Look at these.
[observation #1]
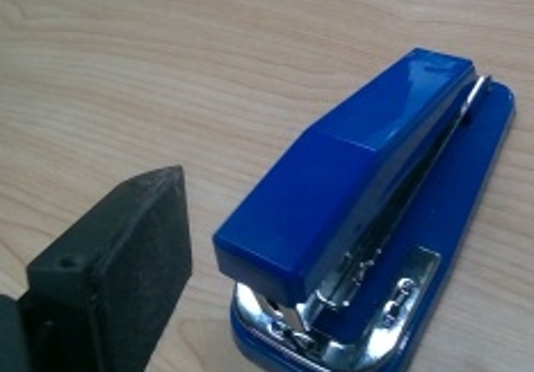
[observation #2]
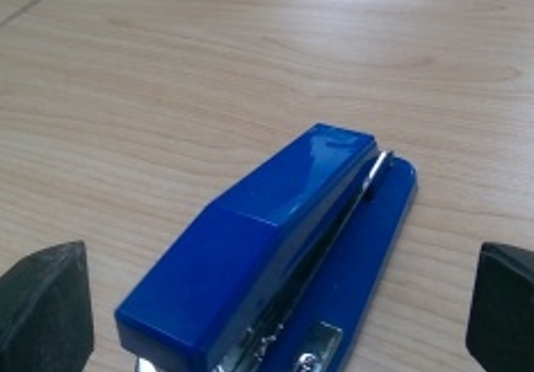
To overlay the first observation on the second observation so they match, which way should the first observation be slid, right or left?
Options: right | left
left
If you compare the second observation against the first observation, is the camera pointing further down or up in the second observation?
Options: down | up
up
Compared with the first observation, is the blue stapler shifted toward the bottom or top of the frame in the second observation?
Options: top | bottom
bottom
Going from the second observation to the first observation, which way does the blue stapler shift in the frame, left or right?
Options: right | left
right
